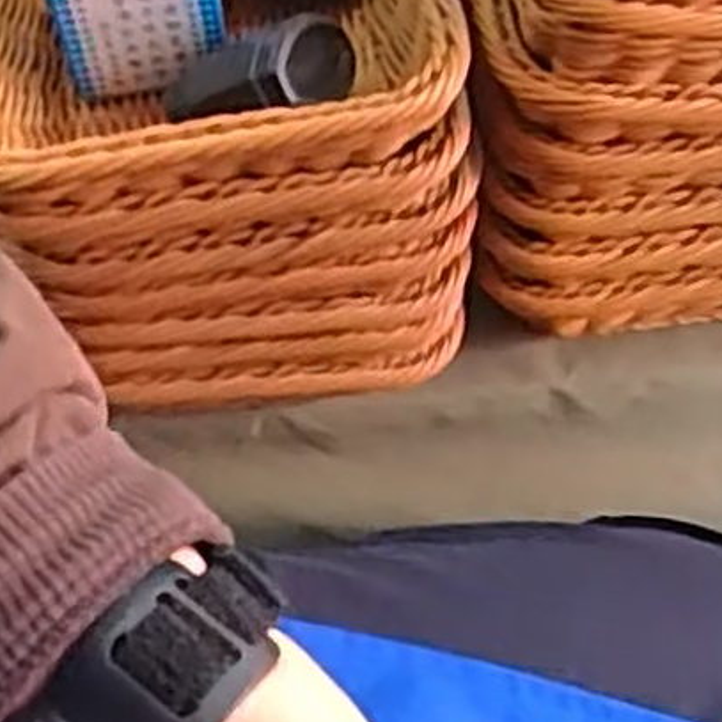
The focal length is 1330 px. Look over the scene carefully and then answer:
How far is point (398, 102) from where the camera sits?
0.433 metres

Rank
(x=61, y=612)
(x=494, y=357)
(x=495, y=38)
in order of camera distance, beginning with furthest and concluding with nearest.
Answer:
(x=494, y=357), (x=495, y=38), (x=61, y=612)

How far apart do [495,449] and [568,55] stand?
265mm

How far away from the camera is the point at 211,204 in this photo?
465 millimetres

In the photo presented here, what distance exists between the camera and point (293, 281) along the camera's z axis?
1.685 ft

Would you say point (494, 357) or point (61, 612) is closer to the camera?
point (61, 612)

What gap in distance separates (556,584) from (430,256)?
134 millimetres

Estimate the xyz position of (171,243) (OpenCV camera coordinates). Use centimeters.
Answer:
(-6.8, -4.3, 49.1)

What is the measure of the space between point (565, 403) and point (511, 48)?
0.749ft

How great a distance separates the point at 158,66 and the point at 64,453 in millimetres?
219

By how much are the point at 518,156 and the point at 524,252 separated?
0.212ft

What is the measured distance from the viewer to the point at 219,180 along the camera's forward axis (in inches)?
18.11

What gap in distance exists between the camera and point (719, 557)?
0.559 m

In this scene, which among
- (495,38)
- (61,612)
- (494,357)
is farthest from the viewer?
(494,357)

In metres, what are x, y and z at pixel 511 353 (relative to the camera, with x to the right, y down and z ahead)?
(0.073, -0.004, 0.642)

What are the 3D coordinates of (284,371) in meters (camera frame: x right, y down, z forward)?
(-0.031, 0.004, 0.567)

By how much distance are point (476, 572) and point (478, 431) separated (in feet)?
0.548

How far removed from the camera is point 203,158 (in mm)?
435

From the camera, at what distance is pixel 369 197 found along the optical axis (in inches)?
18.51

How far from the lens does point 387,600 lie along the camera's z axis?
47.6 centimetres

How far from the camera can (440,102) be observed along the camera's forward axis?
0.438 meters
